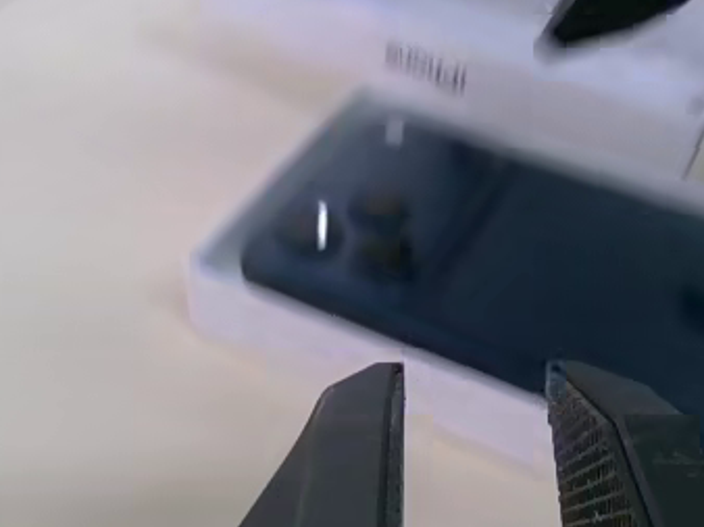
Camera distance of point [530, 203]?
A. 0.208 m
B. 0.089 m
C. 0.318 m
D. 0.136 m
A.
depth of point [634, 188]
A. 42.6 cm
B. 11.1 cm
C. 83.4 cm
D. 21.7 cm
D.
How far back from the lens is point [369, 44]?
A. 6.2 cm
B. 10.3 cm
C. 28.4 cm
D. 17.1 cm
C.
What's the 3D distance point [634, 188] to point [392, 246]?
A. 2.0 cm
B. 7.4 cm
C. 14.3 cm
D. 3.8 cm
B.
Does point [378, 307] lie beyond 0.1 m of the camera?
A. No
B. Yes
B.
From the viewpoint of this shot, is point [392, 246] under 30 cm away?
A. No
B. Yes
B.
